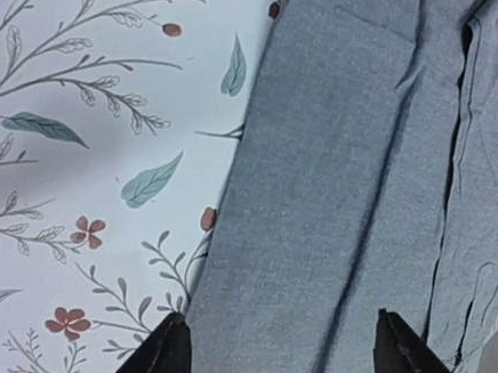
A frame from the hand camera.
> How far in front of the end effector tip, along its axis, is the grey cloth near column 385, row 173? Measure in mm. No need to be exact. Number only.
131
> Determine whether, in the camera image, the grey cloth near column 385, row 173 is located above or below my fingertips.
above
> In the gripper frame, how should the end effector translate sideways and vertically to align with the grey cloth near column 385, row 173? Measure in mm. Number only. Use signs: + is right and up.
+60, -31
